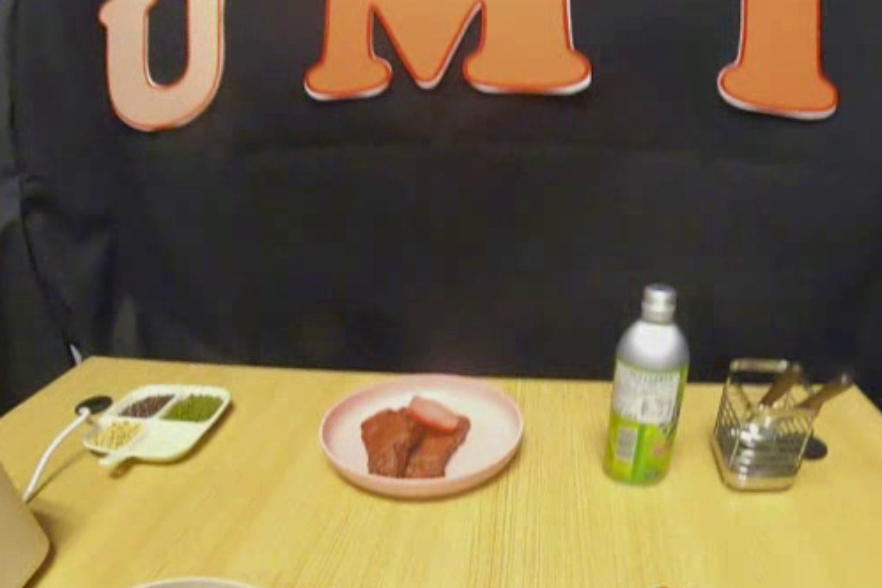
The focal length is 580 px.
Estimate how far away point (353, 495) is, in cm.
50.0
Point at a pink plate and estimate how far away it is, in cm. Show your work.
Location: (498, 445)
Opposite edges: (321, 436), (521, 436)
Apparent span = 521 − 321 = 200 px
True span ≈ 20.6 cm
Depth = focal length × true span ÷ apparent span = 580 × 20.6 ÷ 200 = 59.7 cm
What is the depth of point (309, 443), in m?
0.582
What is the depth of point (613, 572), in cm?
40.3
